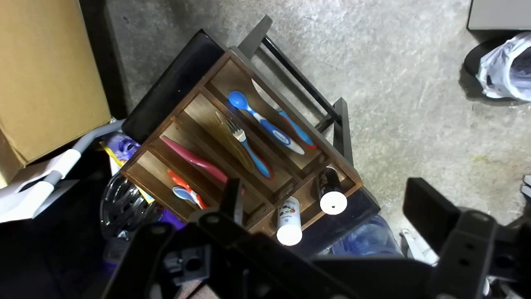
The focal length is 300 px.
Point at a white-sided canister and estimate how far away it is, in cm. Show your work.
Position in the image: (288, 220)
Edge pixels: (277, 221), (300, 221)
Apparent span = 300 - 277 = 23 px
Actual span: about 3.9 cm
Depth = focal length * actual span / apparent span = 300 * 3.9 / 23 = 50.9 cm
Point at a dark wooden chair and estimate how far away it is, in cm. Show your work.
Position in the image: (172, 87)
Edge pixels: (159, 77), (182, 98)
Apparent span = sqrt((182 - 159)^2 + (98 - 77)^2) = 31 px
Actual span: about 5.0 cm
Depth = focal length * actual span / apparent span = 300 * 5.0 / 31 = 48.4 cm
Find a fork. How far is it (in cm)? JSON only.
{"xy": [256, 159], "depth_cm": 52.4}
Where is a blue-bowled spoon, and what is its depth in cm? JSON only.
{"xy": [280, 136], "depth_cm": 49.9}
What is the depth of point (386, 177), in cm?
127.7
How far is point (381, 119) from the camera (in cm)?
117.7
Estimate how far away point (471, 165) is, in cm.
122.5
